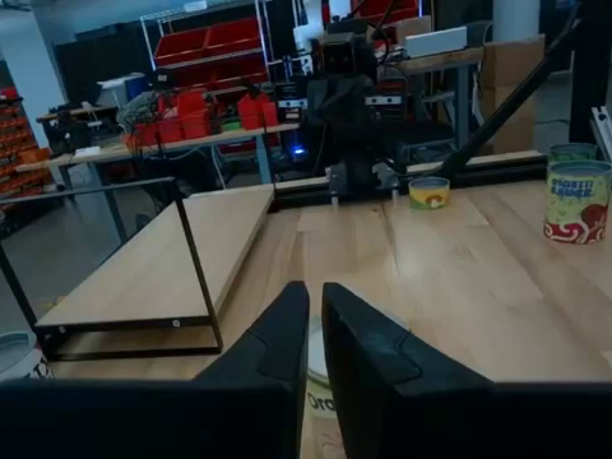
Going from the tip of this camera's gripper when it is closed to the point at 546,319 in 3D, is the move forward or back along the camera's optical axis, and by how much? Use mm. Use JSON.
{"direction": "forward", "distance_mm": 278}

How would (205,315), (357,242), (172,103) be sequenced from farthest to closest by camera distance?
(172,103) > (357,242) > (205,315)

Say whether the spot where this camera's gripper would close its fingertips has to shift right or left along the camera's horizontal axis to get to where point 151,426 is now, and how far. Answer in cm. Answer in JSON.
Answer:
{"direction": "left", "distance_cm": 1.8}

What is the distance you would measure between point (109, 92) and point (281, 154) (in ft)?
6.23

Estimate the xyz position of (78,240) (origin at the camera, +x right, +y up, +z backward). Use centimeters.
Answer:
(-194.0, -9.2, -340.6)

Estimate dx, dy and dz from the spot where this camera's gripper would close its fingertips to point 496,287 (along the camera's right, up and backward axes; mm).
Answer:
(197, -42, -336)

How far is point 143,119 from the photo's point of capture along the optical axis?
7.776 ft

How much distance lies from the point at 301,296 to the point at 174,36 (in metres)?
4.77

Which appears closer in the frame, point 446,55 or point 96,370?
point 96,370

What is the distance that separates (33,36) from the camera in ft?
13.70

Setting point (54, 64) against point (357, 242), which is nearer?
point (357, 242)

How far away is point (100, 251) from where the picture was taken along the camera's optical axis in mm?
3086

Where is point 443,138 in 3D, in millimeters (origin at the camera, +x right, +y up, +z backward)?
(844, 563, -2596)

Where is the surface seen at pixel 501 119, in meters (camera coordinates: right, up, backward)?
(0.323, 0.182, -0.699)

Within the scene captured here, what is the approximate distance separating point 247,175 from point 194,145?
1786 mm

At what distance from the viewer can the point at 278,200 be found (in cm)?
78.4

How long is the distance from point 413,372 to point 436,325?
363 millimetres

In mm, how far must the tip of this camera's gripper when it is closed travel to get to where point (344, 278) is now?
403

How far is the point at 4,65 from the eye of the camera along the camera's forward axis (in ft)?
14.02

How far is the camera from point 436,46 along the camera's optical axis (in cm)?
216.0

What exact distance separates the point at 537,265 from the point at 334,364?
1.490 ft

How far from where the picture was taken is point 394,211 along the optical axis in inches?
27.32

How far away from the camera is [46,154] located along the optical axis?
2650 millimetres

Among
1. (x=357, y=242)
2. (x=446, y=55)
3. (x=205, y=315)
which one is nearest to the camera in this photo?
(x=205, y=315)

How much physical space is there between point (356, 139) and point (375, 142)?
0.04m

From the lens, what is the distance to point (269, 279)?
530mm
